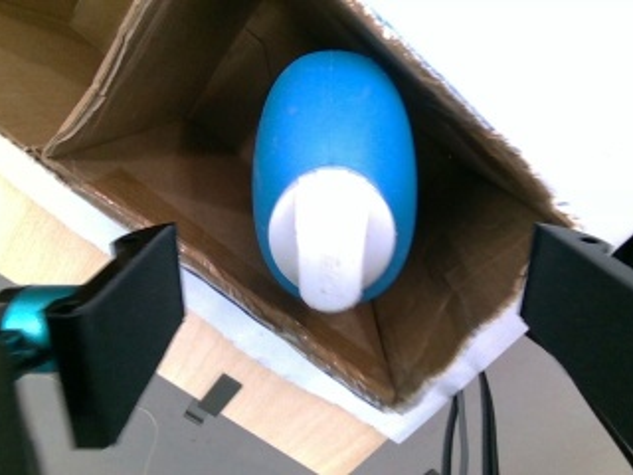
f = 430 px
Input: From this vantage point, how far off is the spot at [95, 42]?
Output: 28.1 centimeters
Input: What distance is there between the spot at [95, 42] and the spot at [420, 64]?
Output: 25.4 centimeters
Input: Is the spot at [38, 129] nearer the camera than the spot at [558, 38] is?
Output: yes
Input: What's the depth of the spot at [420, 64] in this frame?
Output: 11.5 centimeters
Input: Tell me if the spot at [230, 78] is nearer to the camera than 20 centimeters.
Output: no
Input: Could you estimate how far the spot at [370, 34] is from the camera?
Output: 11.4 centimeters
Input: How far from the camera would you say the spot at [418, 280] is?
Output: 21.4 centimeters
